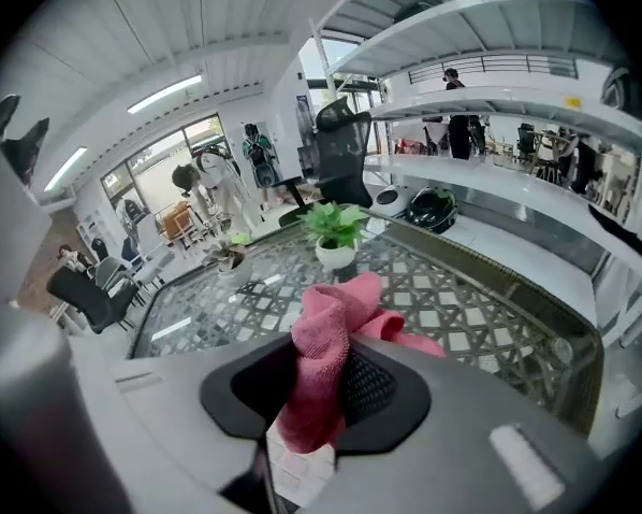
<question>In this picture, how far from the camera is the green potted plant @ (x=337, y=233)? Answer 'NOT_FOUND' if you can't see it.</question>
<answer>204 mm.</answer>
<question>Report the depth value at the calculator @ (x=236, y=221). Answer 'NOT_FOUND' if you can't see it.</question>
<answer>NOT_FOUND</answer>
